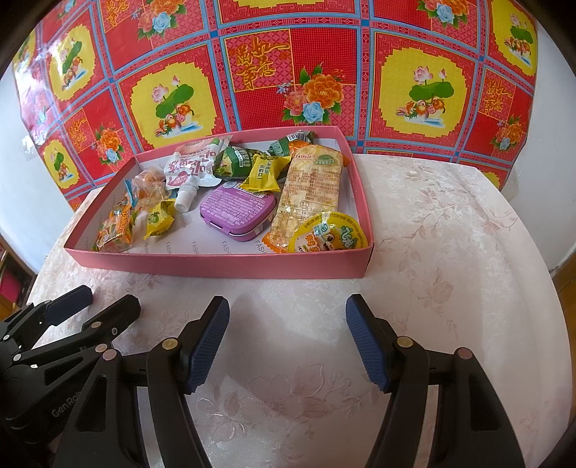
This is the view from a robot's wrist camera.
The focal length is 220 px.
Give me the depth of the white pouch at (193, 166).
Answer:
19.3 centimeters
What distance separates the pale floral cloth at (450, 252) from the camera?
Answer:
13.6 centimeters
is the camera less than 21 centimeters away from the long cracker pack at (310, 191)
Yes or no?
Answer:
yes
